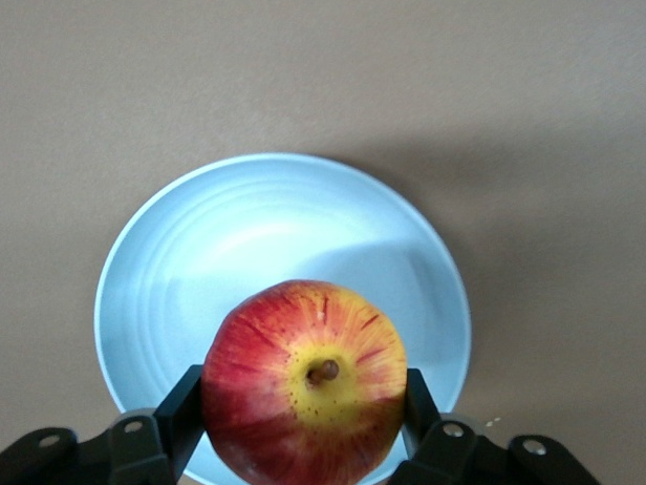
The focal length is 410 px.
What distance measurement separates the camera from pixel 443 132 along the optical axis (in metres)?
0.214

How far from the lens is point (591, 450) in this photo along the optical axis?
0.248 m

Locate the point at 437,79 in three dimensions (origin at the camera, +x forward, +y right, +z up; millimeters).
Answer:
(209, 59, 84)

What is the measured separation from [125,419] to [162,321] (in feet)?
0.408

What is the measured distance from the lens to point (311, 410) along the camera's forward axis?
121 millimetres

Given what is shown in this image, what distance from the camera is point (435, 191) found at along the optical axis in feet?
0.725

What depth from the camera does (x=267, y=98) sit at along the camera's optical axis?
0.706 feet

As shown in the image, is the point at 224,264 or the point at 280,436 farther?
the point at 224,264

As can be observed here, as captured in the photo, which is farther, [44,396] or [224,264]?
[44,396]

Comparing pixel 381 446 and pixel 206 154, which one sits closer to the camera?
pixel 381 446

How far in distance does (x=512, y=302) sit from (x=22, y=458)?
22.6 centimetres

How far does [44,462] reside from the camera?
97mm

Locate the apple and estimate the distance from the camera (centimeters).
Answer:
[304, 392], 12.2 centimeters

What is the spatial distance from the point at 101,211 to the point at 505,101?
23.0 cm

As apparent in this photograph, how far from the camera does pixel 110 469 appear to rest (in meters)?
0.094

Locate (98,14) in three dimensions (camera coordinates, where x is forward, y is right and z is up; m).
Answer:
(0.211, -0.116, 0.118)

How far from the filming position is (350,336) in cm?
12.8

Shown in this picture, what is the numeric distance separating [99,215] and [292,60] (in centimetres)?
13.9
